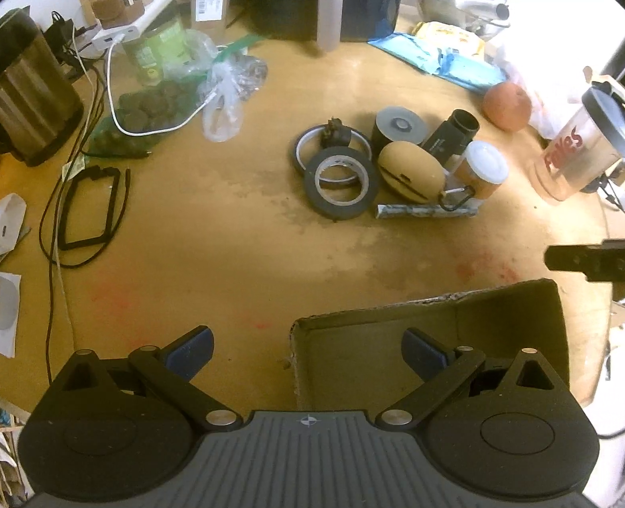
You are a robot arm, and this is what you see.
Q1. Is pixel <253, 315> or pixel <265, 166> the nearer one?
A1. Pixel <253, 315>

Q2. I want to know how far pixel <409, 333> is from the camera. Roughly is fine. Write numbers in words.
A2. Five inches

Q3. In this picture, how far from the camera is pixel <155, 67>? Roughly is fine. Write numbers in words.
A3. Thirteen inches

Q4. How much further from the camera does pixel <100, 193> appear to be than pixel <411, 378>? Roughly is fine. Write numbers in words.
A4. Two inches

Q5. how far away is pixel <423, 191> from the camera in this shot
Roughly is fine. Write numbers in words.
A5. Ten inches

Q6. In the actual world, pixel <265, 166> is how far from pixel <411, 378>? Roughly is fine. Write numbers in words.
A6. Ten inches

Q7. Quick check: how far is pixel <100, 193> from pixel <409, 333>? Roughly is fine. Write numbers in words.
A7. Fourteen inches

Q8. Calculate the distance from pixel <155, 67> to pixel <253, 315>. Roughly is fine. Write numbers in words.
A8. Fifteen inches

